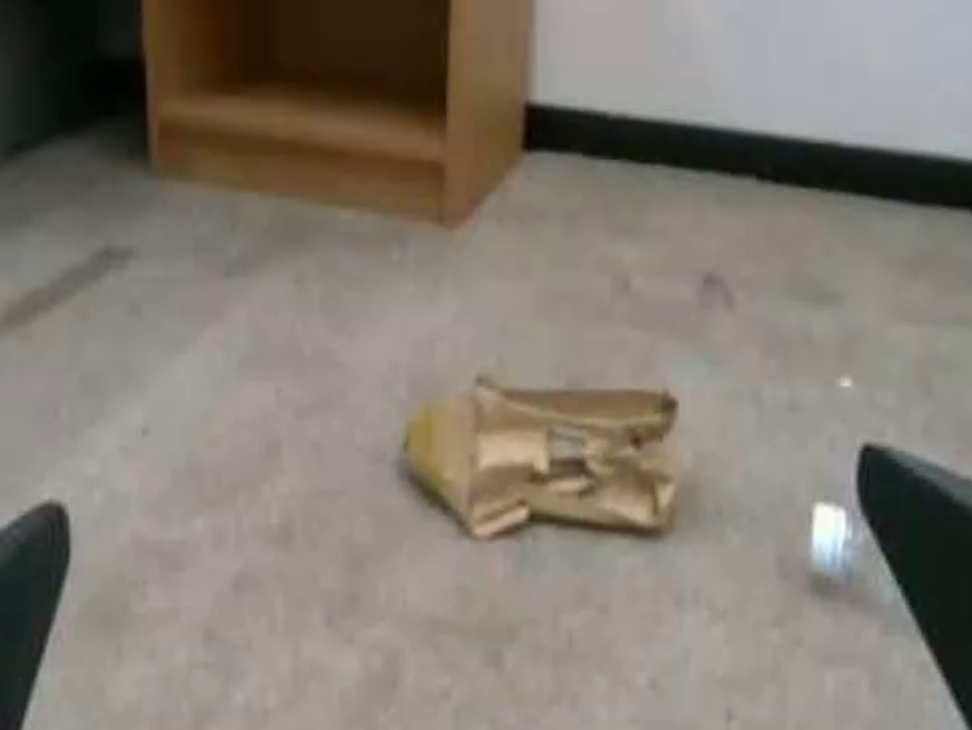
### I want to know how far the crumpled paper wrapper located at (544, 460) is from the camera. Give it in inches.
25

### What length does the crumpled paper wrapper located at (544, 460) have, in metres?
0.18

